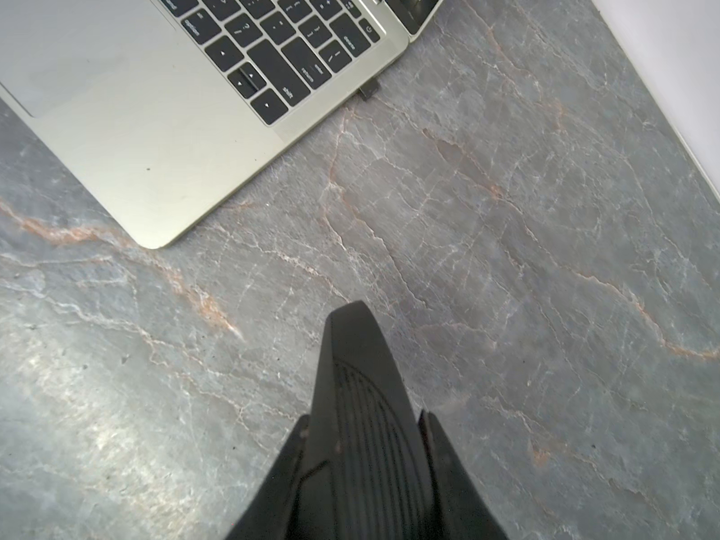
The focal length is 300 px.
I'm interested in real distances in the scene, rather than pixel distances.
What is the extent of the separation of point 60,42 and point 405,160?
20.2cm

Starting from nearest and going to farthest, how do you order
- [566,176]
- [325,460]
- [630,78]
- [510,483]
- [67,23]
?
[325,460]
[67,23]
[510,483]
[566,176]
[630,78]

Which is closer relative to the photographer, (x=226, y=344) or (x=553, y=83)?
(x=226, y=344)

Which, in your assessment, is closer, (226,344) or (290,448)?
(290,448)

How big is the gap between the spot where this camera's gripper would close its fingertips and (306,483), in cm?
3.4

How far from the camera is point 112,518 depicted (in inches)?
6.08

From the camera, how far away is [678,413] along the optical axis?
0.26 metres

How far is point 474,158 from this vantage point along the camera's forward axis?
22.6 centimetres

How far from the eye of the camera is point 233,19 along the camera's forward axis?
0.18 metres

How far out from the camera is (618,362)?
24.3 centimetres

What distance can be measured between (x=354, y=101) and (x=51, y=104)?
0.17 meters

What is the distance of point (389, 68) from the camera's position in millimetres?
213

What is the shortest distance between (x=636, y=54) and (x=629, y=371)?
277 millimetres

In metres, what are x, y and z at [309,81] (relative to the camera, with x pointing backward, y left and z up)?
(-0.196, 0.033, 0.115)

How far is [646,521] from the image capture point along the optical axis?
0.779 feet

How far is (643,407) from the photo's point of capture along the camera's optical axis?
246 mm

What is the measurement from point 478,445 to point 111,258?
0.25 meters

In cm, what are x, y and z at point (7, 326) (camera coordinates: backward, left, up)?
(-15.0, 17.2, -2.5)

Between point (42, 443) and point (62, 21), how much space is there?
7.98 inches

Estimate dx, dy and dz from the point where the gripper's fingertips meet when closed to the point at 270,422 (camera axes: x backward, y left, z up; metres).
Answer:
(-0.080, 0.053, -0.033)

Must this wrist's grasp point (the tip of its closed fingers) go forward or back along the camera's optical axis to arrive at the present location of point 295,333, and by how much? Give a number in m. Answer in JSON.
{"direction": "forward", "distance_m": 0.087}

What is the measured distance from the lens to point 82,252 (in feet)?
0.53

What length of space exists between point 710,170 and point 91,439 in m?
0.52

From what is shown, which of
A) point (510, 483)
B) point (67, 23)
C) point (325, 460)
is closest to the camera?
point (325, 460)

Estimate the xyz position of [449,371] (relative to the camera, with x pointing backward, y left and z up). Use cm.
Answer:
(-20.6, -6.1, -6.4)

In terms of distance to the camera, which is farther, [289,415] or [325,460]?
[289,415]

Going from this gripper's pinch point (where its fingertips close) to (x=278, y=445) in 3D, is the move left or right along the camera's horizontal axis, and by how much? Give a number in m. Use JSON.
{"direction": "left", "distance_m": 0.048}
